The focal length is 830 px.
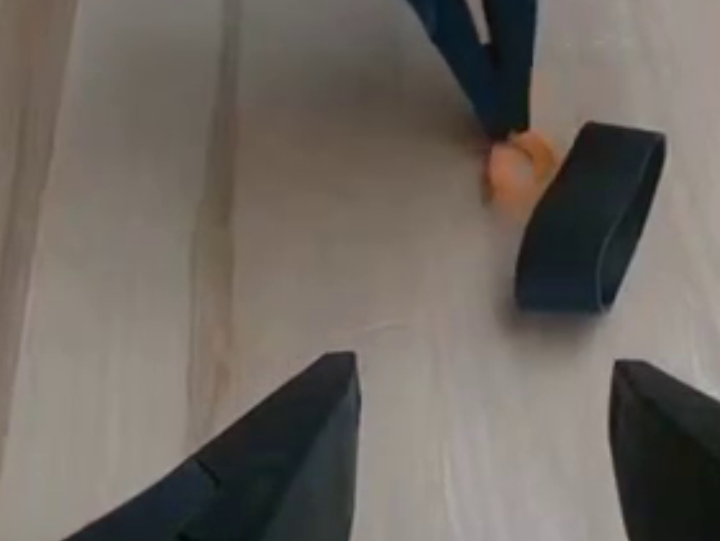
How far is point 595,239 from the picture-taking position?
0.185 meters

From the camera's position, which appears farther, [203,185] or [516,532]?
[203,185]

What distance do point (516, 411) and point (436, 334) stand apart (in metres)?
0.026

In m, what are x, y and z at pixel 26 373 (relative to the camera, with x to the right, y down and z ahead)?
(-0.074, 0.023, 0.191)

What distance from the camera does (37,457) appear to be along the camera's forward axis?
18.2cm

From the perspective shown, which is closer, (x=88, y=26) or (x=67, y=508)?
(x=67, y=508)

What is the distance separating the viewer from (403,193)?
21.7 centimetres

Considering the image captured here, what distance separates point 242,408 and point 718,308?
0.392 ft

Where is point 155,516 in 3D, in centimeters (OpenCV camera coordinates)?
(-1.5, 1.9, 6.5)

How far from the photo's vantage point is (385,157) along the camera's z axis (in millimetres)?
222

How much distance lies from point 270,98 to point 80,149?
0.052 metres

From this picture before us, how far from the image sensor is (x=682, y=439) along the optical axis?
0.081 metres

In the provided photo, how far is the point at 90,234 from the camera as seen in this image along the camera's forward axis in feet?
0.682

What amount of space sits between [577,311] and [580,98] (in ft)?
0.245

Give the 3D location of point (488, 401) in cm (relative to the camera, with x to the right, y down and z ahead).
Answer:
(3.0, 3.0, 19.1)

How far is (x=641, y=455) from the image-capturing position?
9.2cm

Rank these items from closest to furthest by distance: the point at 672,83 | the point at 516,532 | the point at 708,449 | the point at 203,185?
the point at 708,449 < the point at 516,532 < the point at 203,185 < the point at 672,83

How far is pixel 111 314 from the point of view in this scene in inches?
7.80

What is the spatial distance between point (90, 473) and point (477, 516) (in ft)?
0.272

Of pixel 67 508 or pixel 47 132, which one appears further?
pixel 47 132

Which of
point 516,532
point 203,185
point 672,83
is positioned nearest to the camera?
point 516,532

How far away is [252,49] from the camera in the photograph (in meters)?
0.239
